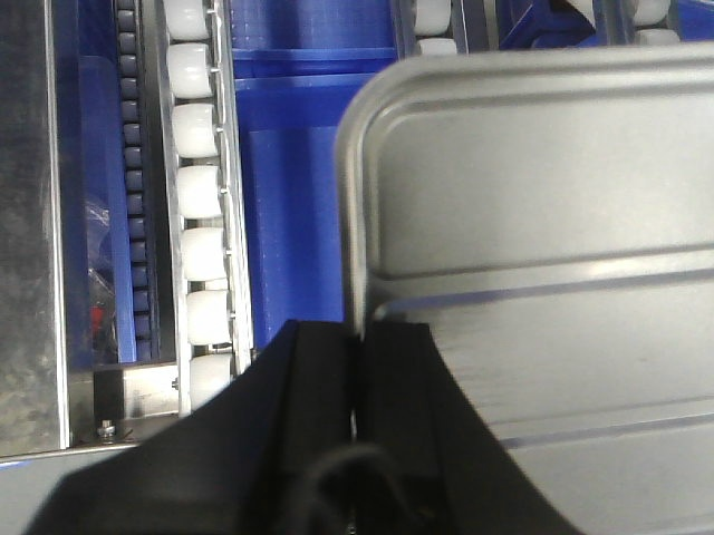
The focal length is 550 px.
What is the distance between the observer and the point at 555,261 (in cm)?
13.0

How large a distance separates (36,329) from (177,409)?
8.3 cm

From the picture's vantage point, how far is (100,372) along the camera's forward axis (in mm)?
289

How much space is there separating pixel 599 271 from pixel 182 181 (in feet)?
0.713

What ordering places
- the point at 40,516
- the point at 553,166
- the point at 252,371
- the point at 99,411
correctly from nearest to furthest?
the point at 40,516, the point at 252,371, the point at 553,166, the point at 99,411

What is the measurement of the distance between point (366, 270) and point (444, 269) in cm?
1.9

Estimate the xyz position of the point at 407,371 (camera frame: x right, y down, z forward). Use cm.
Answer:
(1.1, 2.2, 9.4)

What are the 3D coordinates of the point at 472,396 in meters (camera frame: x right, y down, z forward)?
(0.031, 0.038, 0.135)

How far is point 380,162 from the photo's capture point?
12.1cm

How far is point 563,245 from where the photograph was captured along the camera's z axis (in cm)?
13.0

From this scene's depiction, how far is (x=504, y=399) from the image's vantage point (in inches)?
5.36

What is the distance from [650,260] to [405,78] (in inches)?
2.96

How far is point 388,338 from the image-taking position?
105 millimetres

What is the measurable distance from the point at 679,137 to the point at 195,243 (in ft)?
0.725

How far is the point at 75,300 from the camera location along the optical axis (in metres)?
0.269

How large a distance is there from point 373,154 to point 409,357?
0.149ft

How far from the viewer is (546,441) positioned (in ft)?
0.458

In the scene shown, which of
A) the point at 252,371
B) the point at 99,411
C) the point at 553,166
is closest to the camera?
the point at 252,371

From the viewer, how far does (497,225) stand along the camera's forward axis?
4.99 inches

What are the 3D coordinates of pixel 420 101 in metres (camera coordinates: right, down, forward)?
(0.016, -0.030, 0.118)

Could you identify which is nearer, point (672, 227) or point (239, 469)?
point (239, 469)

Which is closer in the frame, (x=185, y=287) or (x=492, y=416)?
(x=492, y=416)

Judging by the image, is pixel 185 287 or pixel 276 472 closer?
pixel 276 472
